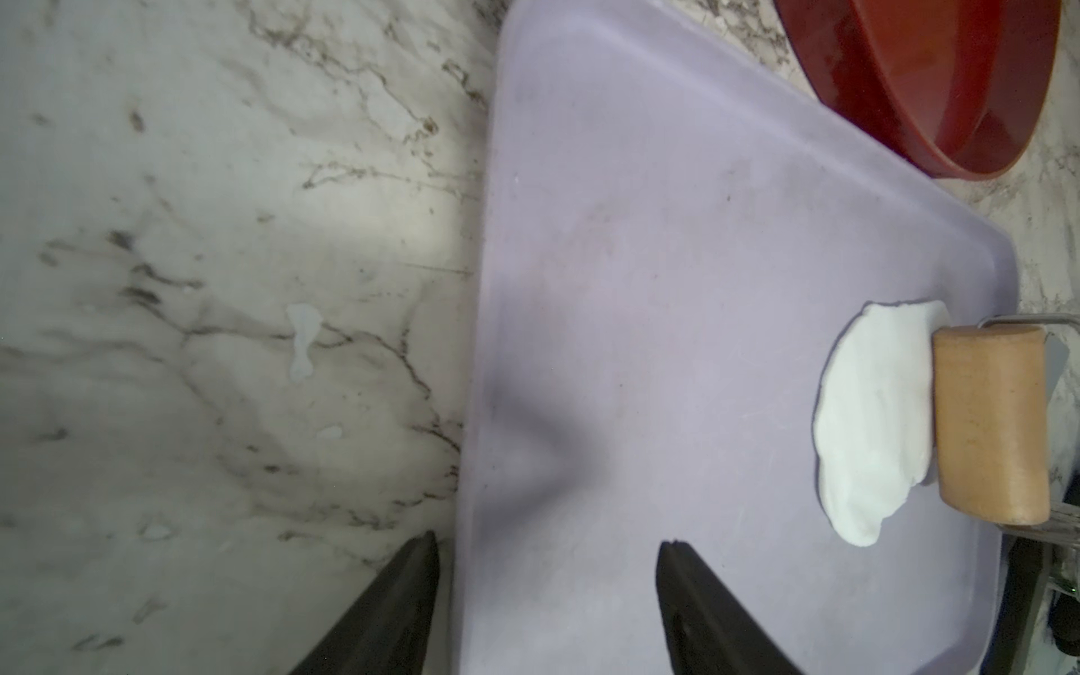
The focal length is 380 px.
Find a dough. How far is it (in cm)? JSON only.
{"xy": [875, 397], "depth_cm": 19.3}
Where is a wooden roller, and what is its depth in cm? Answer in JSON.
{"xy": [988, 361], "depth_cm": 19.8}
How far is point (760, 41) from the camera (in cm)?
15.1
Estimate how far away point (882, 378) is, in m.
0.195
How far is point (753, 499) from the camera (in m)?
0.153
